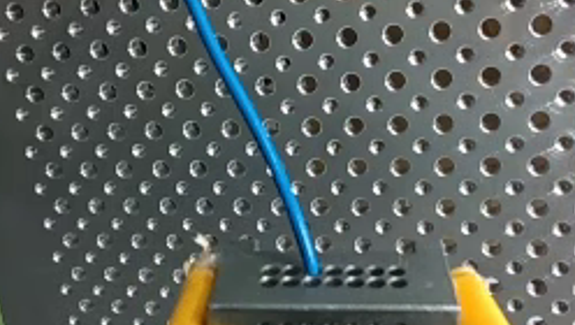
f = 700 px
- point-to-point distance the surface at x=346, y=70–the surface at x=569, y=73: 0.093 m.
- range the surface at x=397, y=219 to the surface at x=316, y=94: 0.070 m.
- camera depth of the surface at x=346, y=70: 0.309 m.
- range to the surface at x=316, y=94: 0.316 m.
- distance between the surface at x=73, y=96 and the surface at x=89, y=17: 0.042 m.
- the surface at x=397, y=219 depth: 0.326 m.
- camera depth of the surface at x=404, y=161: 0.318 m.
- nearer the camera, the surface at x=569, y=73 or the surface at x=73, y=96: The surface at x=569, y=73.
